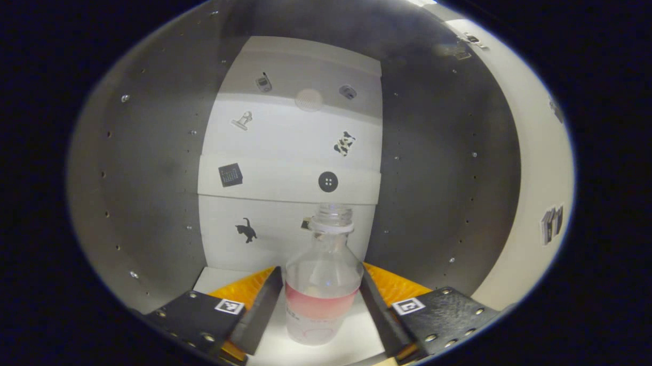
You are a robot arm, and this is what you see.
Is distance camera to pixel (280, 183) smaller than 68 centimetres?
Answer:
Yes
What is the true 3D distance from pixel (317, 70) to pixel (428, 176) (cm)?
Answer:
33.2 centimetres
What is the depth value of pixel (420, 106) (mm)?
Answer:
246 millimetres
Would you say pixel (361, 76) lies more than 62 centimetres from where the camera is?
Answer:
No
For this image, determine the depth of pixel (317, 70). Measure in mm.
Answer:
300 millimetres
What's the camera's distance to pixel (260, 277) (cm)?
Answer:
10.7 centimetres
